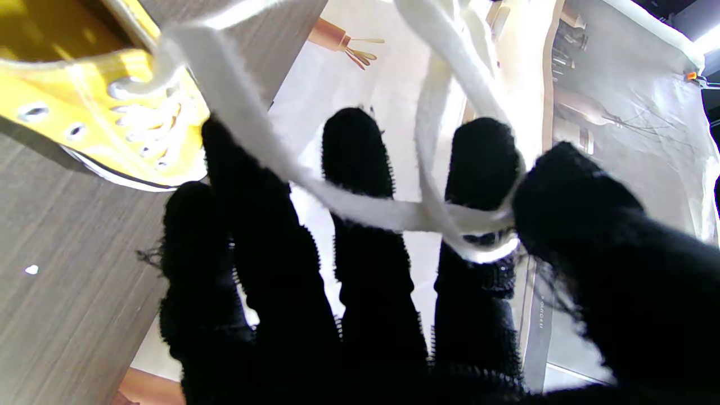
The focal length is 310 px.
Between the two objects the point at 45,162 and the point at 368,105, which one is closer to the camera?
the point at 45,162

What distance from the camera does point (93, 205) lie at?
0.21 m

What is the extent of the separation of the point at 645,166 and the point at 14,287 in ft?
3.20

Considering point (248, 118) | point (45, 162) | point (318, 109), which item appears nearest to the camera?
point (248, 118)

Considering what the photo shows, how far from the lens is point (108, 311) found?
294 millimetres

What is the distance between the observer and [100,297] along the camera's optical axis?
0.27 meters

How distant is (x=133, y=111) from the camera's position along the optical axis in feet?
0.48

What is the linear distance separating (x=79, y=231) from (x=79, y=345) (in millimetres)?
131

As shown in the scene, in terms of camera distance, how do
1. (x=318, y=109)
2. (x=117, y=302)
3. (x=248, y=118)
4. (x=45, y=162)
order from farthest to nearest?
1. (x=318, y=109)
2. (x=117, y=302)
3. (x=45, y=162)
4. (x=248, y=118)

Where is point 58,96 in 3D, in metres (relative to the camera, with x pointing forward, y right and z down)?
(0.107, -0.106, -0.039)

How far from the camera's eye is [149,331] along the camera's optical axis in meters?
0.40

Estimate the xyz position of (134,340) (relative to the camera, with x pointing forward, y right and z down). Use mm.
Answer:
(380, -279, 165)

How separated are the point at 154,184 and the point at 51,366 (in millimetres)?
170

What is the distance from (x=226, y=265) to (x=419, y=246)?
0.49m

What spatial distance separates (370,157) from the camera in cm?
8.6

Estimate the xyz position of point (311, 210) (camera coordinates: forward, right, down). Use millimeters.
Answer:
(519, -77, 4)

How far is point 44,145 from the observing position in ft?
0.50

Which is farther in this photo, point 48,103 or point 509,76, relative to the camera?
point 509,76

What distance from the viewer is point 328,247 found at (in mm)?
510

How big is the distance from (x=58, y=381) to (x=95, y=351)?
0.141 feet

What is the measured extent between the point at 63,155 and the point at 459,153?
20.8cm

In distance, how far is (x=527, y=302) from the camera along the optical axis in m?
0.60

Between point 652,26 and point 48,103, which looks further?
point 652,26
